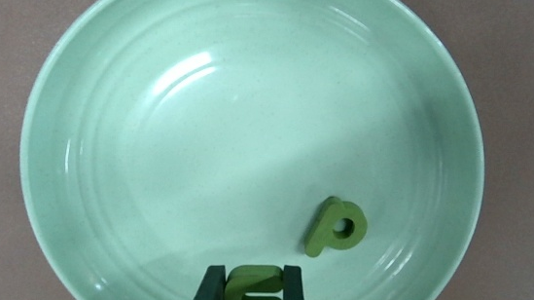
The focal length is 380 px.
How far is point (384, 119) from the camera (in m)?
0.175
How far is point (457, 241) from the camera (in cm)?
17.0
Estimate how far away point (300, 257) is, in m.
0.199
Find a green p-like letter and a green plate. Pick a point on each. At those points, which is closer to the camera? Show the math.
Green p-like letter: at (337, 226), depth ≈ 18.9 cm
Green plate: at (60, 116), depth ≈ 16.1 cm
Compare the depths: 16.1 < 18.9
Answer: green plate
